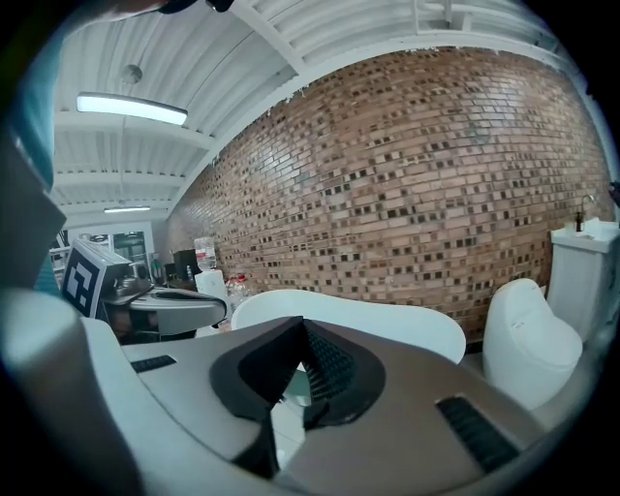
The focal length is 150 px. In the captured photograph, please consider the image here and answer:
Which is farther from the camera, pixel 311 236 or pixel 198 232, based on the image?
pixel 198 232

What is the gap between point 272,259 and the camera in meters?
1.414

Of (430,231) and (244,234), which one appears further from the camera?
(244,234)

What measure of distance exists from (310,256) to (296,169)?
0.744 meters

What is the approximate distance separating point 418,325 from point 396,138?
1183 millimetres

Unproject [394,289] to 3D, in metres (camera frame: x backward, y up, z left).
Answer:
(-0.888, -0.327, -0.608)

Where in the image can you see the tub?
(387, 333)

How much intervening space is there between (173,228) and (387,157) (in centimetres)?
493.9

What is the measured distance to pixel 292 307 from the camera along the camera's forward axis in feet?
3.797

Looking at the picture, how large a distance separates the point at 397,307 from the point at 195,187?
3357 mm

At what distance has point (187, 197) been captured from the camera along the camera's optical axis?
2525 mm

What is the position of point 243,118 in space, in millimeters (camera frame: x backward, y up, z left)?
(-1461, 1568, 792)

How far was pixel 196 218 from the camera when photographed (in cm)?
231.3

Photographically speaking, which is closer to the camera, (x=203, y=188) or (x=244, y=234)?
(x=244, y=234)

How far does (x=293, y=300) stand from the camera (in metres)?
1.182

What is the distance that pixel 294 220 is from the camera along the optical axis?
48.74 inches

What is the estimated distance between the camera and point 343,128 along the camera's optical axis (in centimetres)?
92.9

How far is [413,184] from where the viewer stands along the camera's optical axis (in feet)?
2.514
